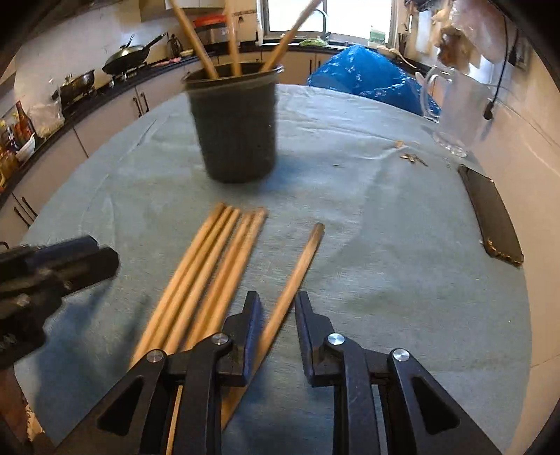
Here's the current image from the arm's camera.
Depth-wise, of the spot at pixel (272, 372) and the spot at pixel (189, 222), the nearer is the spot at pixel (272, 372).
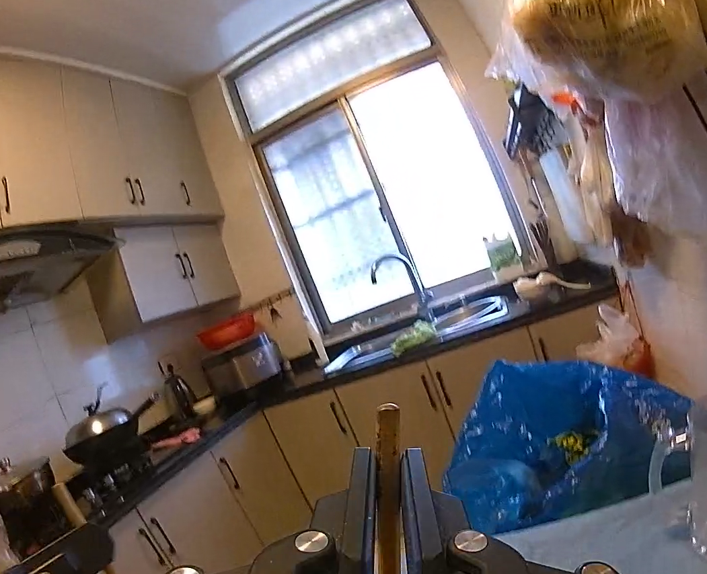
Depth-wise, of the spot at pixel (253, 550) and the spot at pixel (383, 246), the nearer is the spot at pixel (253, 550).
